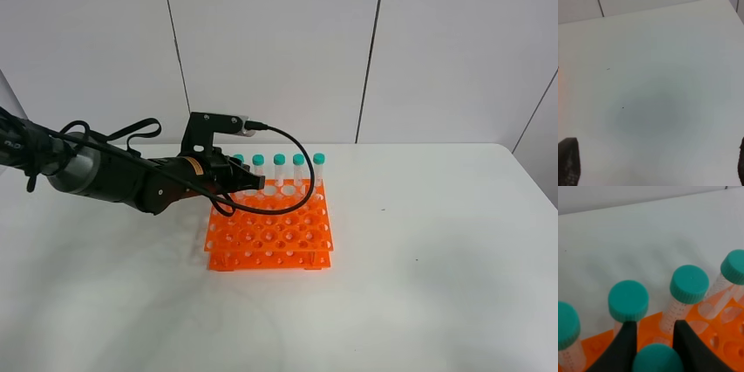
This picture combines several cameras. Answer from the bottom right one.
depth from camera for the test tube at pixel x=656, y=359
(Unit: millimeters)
around 100 millimeters
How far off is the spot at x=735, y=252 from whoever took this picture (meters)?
around 0.154 meters
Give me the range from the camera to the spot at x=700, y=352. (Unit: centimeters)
around 8.9 centimeters
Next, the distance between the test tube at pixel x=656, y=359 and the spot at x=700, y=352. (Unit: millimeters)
around 20 millimeters
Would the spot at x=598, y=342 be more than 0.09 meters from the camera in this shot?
yes
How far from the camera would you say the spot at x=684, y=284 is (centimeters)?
around 12.9 centimeters
